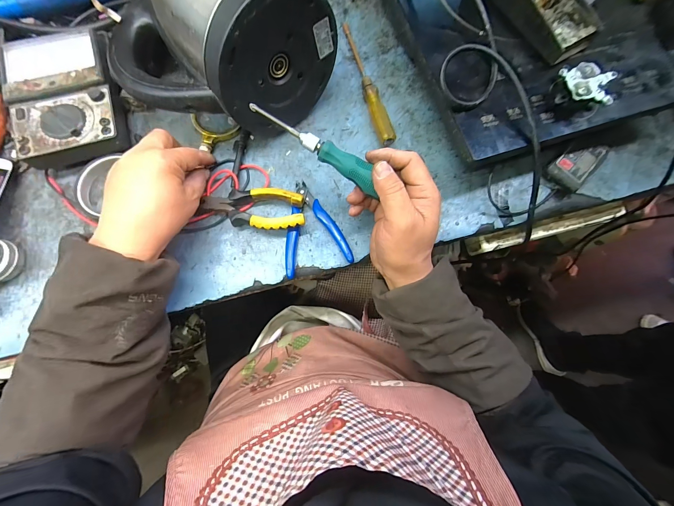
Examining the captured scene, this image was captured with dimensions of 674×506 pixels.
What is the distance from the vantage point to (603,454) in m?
0.259

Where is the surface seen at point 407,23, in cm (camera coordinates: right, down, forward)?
(9.1, -29.4, 37.4)

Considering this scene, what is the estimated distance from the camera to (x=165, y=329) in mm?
321

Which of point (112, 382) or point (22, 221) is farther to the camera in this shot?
point (22, 221)

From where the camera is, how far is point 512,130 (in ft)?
1.100

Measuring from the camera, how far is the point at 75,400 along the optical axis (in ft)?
0.830

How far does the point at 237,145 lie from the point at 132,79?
123mm

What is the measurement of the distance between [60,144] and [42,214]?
0.093 m

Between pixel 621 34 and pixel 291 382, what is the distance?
1.938 ft

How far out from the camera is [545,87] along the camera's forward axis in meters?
0.352

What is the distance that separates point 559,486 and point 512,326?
105.8 cm

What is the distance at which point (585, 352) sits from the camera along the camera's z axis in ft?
3.140

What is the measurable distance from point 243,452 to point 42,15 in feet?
2.009

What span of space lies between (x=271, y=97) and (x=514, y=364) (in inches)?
15.98

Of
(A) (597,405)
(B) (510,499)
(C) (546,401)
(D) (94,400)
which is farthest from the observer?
(A) (597,405)

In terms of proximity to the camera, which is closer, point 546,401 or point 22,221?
point 546,401

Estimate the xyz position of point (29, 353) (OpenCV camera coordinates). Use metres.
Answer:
(-0.266, 0.087, 0.253)

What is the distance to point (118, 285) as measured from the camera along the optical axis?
0.254 meters

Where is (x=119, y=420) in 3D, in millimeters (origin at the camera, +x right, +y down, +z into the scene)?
(-213, 164, 285)

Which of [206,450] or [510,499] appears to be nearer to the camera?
[510,499]

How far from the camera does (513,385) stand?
1.027 feet

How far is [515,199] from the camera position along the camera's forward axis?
14.97 inches

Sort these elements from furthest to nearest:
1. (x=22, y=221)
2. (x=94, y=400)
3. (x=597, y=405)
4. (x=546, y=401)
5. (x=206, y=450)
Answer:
1. (x=597, y=405)
2. (x=22, y=221)
3. (x=546, y=401)
4. (x=94, y=400)
5. (x=206, y=450)
